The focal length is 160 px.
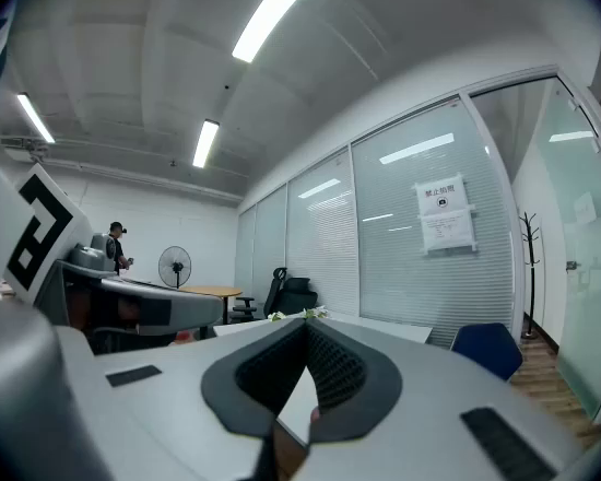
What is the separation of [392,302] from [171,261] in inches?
152.68

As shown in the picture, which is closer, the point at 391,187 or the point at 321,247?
the point at 391,187

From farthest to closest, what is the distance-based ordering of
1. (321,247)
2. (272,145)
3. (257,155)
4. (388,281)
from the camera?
(257,155) > (272,145) > (321,247) > (388,281)

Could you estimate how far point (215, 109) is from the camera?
2.285m

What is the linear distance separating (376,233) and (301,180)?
132.0cm

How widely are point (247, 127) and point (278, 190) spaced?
5.056 feet

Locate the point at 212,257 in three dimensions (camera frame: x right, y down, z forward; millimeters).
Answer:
(-2129, 415, 3736)

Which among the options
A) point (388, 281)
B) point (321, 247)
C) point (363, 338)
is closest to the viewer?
point (363, 338)

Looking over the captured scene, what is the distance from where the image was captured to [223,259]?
12.675ft

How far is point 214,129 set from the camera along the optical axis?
1825mm

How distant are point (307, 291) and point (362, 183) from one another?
3.930ft

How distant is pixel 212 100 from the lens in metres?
2.079

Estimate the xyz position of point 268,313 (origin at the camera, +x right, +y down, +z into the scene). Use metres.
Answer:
(-0.368, 0.825, 1.776)

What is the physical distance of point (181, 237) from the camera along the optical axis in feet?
11.267

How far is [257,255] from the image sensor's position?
2.950 meters

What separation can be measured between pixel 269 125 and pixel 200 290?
3.172 metres

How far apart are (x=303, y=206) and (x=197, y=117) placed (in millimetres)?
2740

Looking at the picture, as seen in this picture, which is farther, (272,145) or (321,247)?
(272,145)

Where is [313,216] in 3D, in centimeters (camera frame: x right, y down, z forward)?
(14.4, -27.0, 187.2)

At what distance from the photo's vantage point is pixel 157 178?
2.813 metres

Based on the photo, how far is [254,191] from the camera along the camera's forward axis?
345.5cm

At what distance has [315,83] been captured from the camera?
189.4cm
